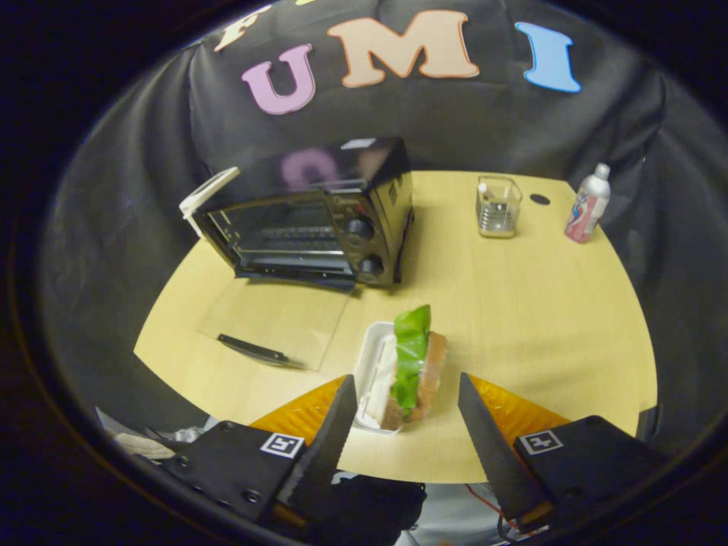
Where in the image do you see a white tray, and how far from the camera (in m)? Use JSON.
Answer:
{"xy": [370, 371], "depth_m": 0.290}

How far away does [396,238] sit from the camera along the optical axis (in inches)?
14.86

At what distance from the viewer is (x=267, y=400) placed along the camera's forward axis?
29.6cm

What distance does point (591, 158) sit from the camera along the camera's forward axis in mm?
424

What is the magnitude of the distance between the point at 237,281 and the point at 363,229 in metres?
0.36

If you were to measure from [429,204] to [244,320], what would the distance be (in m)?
0.50

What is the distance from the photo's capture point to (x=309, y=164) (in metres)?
0.36

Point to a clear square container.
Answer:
(498, 206)

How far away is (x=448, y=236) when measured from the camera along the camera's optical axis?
46.7cm

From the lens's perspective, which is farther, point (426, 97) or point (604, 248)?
point (426, 97)

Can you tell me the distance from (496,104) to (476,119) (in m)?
0.08

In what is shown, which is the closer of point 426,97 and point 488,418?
point 488,418

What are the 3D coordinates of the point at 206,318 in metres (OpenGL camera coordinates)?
(-0.345, -0.104, -0.447)

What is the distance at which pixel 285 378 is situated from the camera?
319 millimetres

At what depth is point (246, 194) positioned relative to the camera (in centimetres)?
33.6

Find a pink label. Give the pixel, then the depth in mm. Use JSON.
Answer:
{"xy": [589, 205], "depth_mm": 308}

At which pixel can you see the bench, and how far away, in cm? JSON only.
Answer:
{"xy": [528, 318], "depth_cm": 30.3}

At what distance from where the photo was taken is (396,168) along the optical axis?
366mm

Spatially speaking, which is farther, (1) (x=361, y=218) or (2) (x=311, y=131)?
(2) (x=311, y=131)

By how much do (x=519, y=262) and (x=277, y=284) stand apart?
459 mm

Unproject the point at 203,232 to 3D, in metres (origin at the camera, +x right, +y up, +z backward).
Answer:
(-0.300, 0.086, -0.382)

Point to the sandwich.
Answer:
(413, 368)

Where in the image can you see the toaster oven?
[315,219]
